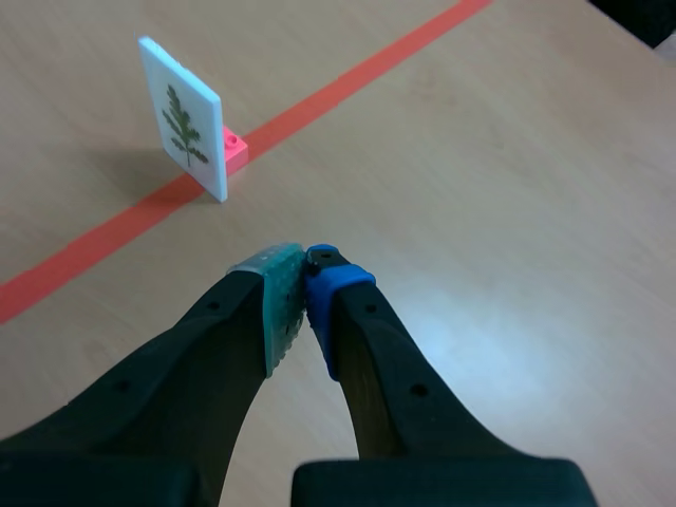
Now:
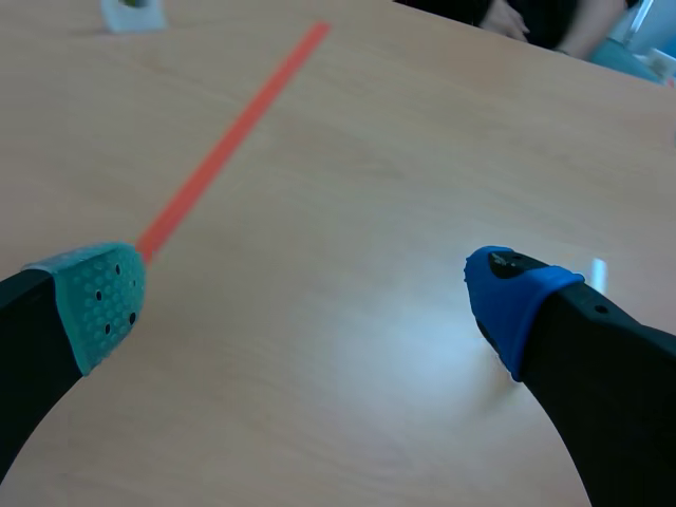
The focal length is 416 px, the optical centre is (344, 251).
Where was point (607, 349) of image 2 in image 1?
on the gripper
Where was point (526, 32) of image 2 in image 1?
out of view
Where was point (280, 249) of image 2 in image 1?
[385, 203]
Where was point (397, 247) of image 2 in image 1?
[507, 249]
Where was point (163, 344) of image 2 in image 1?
[235, 254]
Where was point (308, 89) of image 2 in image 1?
[461, 49]
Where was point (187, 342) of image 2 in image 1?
hidden
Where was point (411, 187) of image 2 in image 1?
[539, 192]
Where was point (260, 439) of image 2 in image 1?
[306, 394]
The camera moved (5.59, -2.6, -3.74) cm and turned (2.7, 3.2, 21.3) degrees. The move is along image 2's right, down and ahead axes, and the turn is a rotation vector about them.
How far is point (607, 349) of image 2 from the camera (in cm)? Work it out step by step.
Match in image 1: it moves with the camera, so can't triangulate
Depth by eye ≈ 7.1 cm
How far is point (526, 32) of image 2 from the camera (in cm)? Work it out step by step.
Match in image 1: out of view, so can't triangulate
Depth by eye ≈ 74.2 cm
